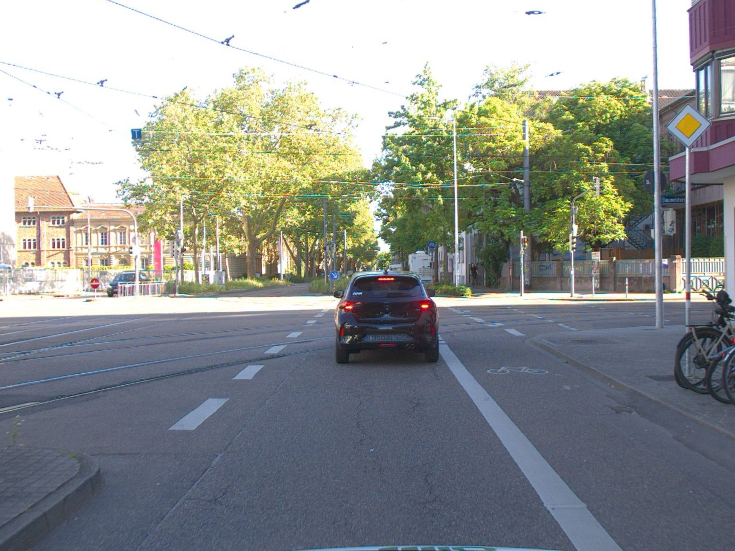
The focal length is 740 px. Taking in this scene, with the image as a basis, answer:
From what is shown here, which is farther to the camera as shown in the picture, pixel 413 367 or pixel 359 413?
pixel 413 367

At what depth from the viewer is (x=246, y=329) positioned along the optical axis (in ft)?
65.6

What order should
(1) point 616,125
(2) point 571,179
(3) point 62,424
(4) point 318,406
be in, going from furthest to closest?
(1) point 616,125 > (2) point 571,179 > (4) point 318,406 > (3) point 62,424

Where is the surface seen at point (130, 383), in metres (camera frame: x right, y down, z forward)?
(-3.27, 1.42, 10.41)

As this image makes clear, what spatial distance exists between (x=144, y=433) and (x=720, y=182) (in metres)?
16.3

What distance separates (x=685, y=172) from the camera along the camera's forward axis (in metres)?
16.8

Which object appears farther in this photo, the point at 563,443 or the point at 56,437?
the point at 56,437

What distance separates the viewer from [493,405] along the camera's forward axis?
826 centimetres

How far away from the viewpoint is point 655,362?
35.5 feet

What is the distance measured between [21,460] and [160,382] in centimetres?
503

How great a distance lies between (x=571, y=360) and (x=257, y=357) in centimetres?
535

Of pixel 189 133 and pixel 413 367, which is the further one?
pixel 189 133

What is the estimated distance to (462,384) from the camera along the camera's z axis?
9.78 metres

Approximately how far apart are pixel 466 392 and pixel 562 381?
170 centimetres

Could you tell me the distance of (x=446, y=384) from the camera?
985 centimetres

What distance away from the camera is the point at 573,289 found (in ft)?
127

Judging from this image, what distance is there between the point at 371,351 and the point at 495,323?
30.0 feet

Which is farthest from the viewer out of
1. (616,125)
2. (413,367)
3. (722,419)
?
(616,125)

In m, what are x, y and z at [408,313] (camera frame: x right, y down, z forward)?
(0.63, 0.55, 11.28)

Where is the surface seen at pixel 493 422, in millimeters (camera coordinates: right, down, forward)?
(1267, 1414, 7439)

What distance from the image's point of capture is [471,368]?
1127 cm

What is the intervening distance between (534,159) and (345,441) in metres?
45.5

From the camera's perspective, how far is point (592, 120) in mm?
54751
